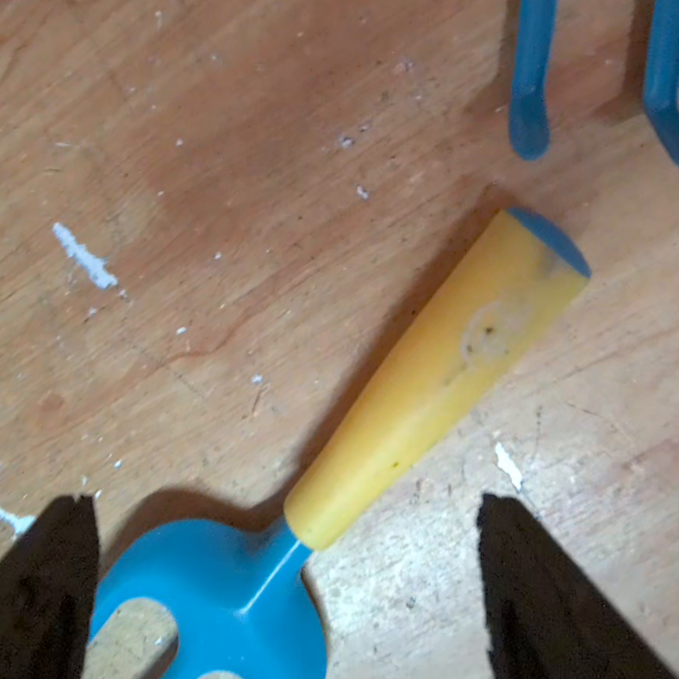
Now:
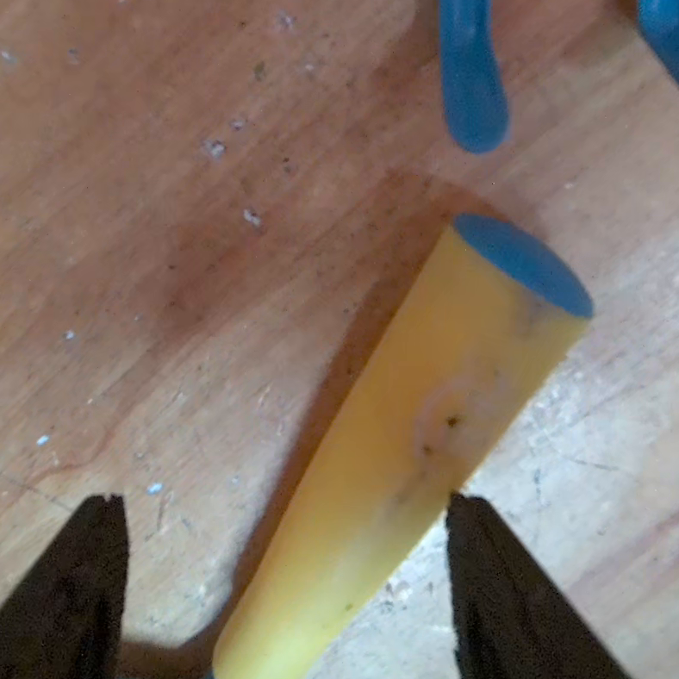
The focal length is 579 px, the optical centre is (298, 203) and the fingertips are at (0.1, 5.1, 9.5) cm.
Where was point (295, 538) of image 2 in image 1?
[363, 413]
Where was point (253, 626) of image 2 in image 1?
[321, 478]
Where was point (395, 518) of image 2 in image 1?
[440, 395]
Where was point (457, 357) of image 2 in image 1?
[497, 287]
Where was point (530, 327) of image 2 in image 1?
[548, 272]
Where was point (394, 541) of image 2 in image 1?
[437, 415]
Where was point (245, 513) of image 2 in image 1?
[319, 408]
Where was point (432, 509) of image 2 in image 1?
[467, 393]
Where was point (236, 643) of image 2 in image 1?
[306, 491]
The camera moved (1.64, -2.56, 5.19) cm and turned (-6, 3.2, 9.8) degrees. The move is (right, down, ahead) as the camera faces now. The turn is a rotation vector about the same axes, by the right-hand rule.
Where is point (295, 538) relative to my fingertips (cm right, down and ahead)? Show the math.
Same point in image 1: (363, 413)
Lens distortion: small
Corrected for the turn = (363, 413) rotated by (6, -3.2, -9.8) degrees = (357, 335)
Disparity in y = 335 - 538 = -203 px
Pixels from centre = 335 - 203 = 132 px
Depth = (focal length * move down - pixels from centre * move ahead) / disparity = (579 * (-2.56) - 132 * 5.19) / (-203) = (-1482.24 - 685.08) / (-203) = -2167.32 / (-203) = 10.7 cm
Right of the camera ~ -0.1 cm
Down from the camera ~ 5.8 cm
Offset = (right, down, depth) - fingertips = (-0.1, 5.8, 10.7) - (0.1, 5.1, 9.5) = (-0.2, 0.7, 1.2) cm
Between the fingers? maybe
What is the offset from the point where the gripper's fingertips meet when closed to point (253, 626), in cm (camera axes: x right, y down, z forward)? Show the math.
Same point in image 1: (321, 478)
Lens distortion: small
Corrected for the turn = (321, 478) rotated by (6, -3.2, -9.8) degrees = (328, 402)
Disparity in y = 402 - 626 = -224 px
Pixels from centre = 402 - 203 = 199 px
Depth = (focal length * move down - pixels from centre * move ahead) / disparity = (579 * (-2.56) - 199 * 5.19) / (-224) = (-1482.24 - 1032.81) / (-224) = -2515.05 / (-224) = 11.2 cm
Right of the camera ~ -0.9 cm
Down from the camera ~ 7.6 cm
Offset = (right, down, depth) - fingertips = (-0.9, 7.6, 11.2) - (0.1, 5.1, 9.5) = (-1.0, 2.5, 1.7) cm
Between the fingers? no
